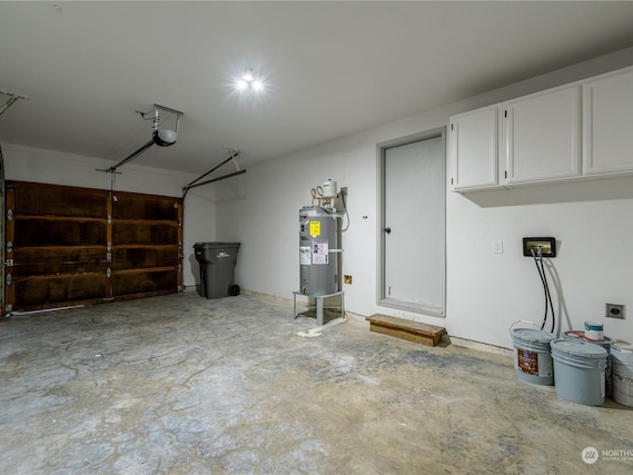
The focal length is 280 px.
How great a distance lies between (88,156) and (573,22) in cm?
680

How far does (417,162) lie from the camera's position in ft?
11.9

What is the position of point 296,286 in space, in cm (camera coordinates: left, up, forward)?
(37, -87, 497)

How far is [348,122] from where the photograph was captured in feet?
12.2

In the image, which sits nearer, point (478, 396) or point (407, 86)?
point (478, 396)

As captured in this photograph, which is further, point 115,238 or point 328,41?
point 115,238

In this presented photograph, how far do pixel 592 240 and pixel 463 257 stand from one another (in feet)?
3.31

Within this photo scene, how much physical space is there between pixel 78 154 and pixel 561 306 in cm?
725

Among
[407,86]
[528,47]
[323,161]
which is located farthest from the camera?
[323,161]

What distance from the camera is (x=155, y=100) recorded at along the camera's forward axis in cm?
306

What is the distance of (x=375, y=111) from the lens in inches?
135

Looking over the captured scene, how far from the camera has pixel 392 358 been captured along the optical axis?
2.78 m

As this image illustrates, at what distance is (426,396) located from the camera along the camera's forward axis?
2.12 m

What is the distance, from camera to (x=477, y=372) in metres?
2.50

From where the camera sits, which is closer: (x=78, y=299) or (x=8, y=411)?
(x=8, y=411)

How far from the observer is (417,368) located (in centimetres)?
257

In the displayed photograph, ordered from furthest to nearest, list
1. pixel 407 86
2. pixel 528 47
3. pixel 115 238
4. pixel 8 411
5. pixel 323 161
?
1. pixel 115 238
2. pixel 323 161
3. pixel 407 86
4. pixel 528 47
5. pixel 8 411

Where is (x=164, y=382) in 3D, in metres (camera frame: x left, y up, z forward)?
(1.26, -1.20, 2.27)

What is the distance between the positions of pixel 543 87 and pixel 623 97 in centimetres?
67

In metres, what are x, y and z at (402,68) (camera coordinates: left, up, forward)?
(-0.77, 1.53, 2.56)

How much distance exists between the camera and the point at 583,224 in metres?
2.48

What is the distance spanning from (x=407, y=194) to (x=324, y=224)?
1.19 metres

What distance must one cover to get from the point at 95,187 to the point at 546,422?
6.97 m
